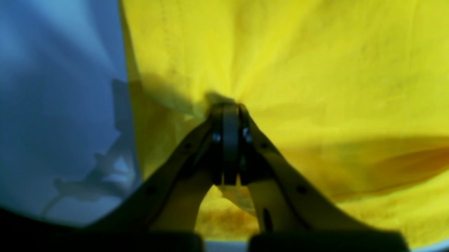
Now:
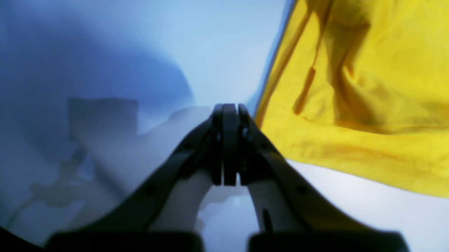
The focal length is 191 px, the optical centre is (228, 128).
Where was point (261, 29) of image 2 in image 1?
out of view
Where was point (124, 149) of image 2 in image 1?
[20, 76]
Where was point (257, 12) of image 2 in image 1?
out of view
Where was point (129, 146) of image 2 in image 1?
[24, 70]
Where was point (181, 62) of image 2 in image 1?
out of view
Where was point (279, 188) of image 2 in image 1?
on the gripper
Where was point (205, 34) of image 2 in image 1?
out of view
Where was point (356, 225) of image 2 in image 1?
on the gripper
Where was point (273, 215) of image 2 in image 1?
on the gripper
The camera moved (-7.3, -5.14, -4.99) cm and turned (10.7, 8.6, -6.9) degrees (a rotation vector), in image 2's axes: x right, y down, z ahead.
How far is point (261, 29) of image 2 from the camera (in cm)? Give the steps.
Same point in image 1: out of view, so can't triangulate
Depth ≈ 15.1 cm
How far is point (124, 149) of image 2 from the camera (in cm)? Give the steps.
Same point in image 1: (20, 76)
Lens distortion: too large to triangulate
Depth ≈ 16.7 cm
